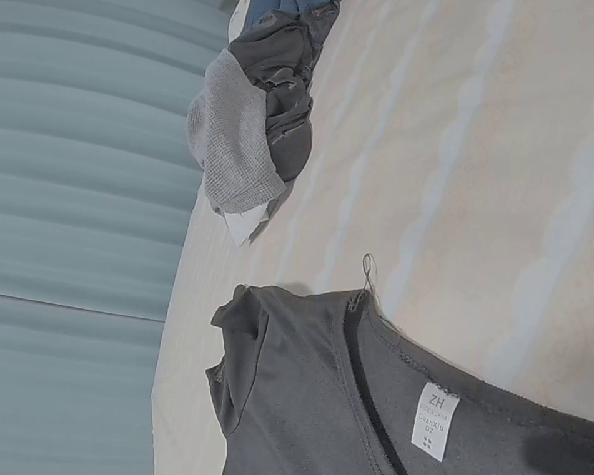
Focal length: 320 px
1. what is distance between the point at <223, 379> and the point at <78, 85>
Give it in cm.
155.4
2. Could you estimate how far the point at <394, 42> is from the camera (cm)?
24.9
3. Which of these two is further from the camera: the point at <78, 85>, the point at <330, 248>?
point at <78, 85>
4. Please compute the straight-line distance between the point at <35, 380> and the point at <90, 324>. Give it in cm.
51.2
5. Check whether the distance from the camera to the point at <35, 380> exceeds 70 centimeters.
yes
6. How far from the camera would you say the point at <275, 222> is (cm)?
36.5
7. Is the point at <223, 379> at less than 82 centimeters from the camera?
yes
